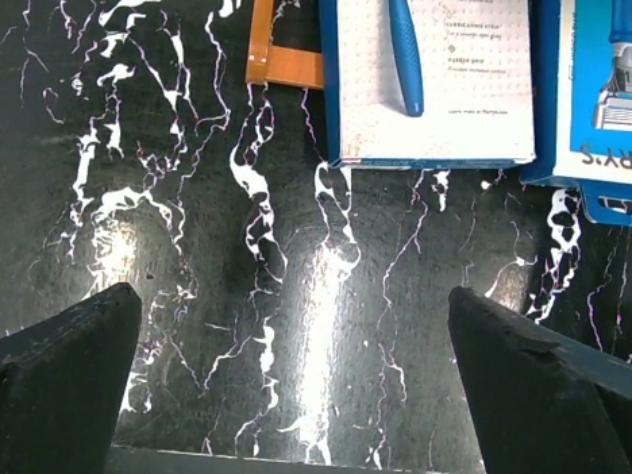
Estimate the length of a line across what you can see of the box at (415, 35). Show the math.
Actual span ≈ 11.7 cm
Endpoints: (322, 35), (528, 35)
Span in the image = 528 − 322 = 206 px
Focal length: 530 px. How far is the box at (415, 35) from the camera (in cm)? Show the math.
Distance from the camera = focal length × actual span / span in the image = 530 × 11.7 / 206 = 30.1 cm
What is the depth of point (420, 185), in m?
0.348
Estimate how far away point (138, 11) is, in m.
0.324
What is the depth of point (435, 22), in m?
0.287
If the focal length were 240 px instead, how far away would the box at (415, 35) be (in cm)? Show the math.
Distance from the camera = focal length × actual span / span in the image = 240 × 11.7 / 206 = 13.6 cm
